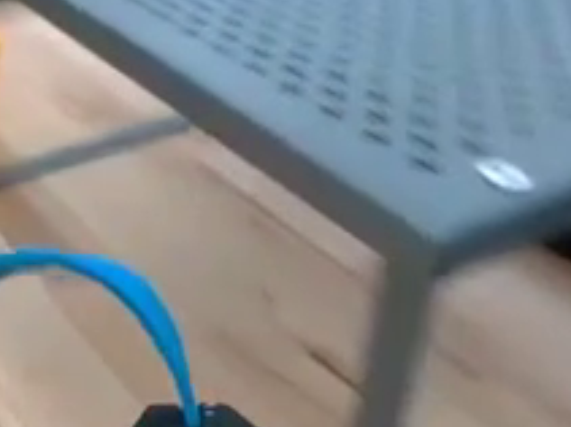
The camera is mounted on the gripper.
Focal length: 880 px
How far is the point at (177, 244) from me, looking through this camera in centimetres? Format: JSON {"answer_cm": 44.6}
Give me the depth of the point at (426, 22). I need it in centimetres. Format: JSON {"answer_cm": 28.8}
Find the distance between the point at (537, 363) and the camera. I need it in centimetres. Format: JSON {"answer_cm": 39.5}
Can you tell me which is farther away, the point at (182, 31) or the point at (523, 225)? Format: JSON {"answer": "point at (182, 31)"}
